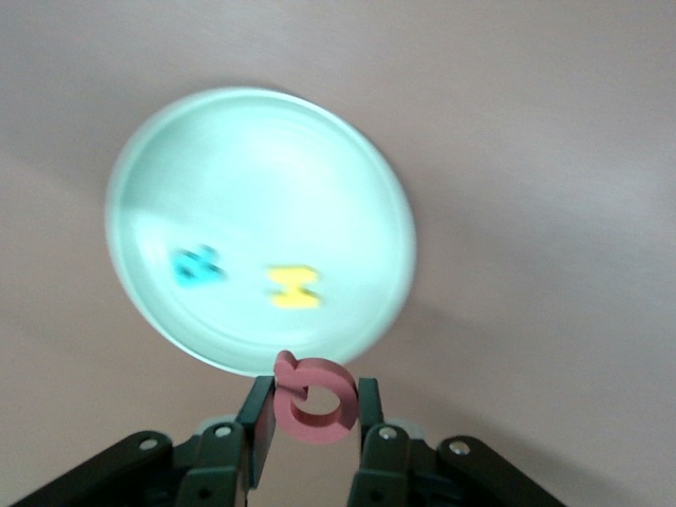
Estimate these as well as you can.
Seen from the camera, the pale green plate at (254, 169) lies at a depth of 0.274 metres.
The difference in camera distance, the yellow letter at (293, 287) minus the spot at pixel (477, 41), is 0.053 metres.
Between the spot at pixel (161, 360) and the pink letter at (308, 431), the one more in the foreground is the pink letter at (308, 431).
The estimated depth of the teal letter at (196, 267) from the camera is 0.294 metres.
Going straight from the pink letter at (308, 431) to the yellow letter at (293, 287) covers 0.153 metres.
